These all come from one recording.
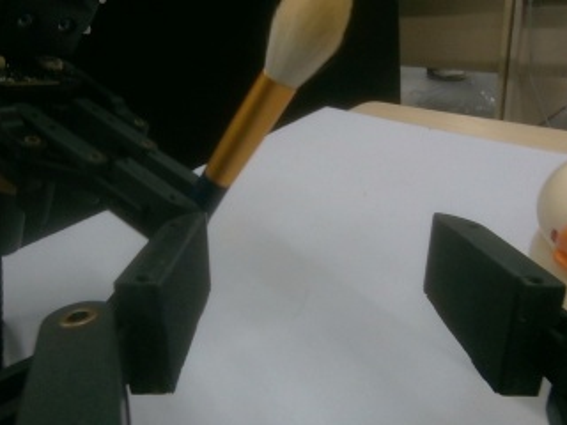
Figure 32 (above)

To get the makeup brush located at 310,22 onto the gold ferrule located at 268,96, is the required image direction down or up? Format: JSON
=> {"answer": "down"}
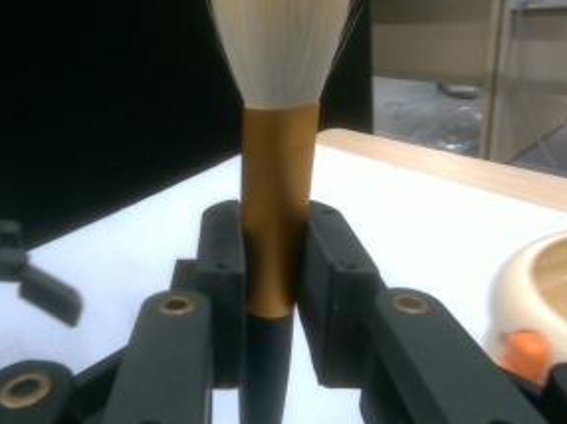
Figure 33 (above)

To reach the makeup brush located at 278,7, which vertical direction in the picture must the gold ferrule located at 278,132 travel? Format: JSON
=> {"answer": "up"}
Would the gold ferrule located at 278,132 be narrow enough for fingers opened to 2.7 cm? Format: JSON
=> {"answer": true}
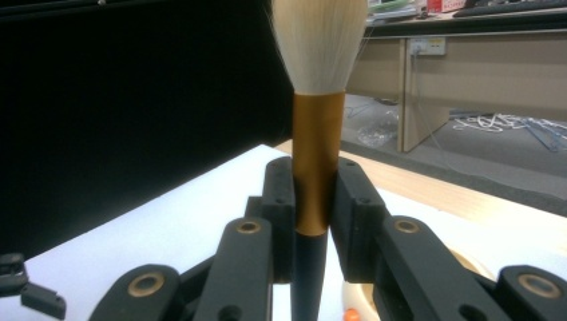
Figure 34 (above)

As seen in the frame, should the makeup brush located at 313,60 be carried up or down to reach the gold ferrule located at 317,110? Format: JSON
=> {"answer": "down"}
